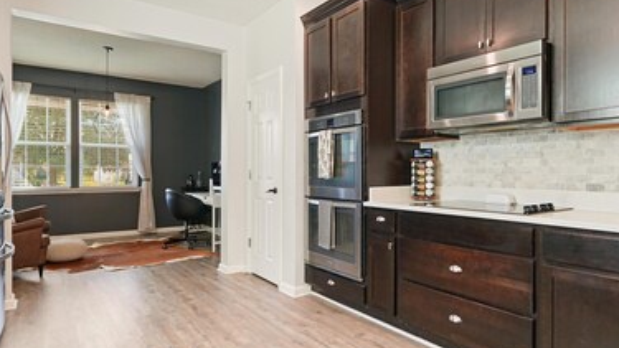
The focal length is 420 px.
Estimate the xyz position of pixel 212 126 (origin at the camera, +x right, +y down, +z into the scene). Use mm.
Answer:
(-1759, -879, 7676)

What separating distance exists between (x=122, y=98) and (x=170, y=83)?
854 mm

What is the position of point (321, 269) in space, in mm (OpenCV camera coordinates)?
(105, 806, 3530)

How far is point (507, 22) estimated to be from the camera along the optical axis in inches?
93.2

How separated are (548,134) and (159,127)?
644 cm

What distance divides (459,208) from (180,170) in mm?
6122

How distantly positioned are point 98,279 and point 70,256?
970 mm

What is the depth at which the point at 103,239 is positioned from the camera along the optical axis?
22.1 ft

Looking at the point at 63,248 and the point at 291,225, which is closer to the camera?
the point at 291,225

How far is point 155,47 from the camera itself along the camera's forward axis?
5450mm

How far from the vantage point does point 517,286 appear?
6.72ft

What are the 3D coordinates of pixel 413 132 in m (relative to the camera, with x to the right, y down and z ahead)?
(0.78, -0.31, 3.05)

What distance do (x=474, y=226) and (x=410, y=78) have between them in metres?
1.29

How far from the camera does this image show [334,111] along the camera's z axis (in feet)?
11.2

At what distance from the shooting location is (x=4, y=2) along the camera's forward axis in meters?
3.45

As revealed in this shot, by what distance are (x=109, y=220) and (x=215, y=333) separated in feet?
16.1

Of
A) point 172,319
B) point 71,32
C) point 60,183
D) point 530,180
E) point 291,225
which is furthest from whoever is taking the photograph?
point 60,183

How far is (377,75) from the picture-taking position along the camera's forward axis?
310 centimetres

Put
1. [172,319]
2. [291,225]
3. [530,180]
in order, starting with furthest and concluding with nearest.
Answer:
[291,225]
[172,319]
[530,180]

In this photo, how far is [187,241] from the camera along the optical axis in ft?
20.7

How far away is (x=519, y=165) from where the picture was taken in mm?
2674

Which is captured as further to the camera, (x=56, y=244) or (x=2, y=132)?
(x=56, y=244)
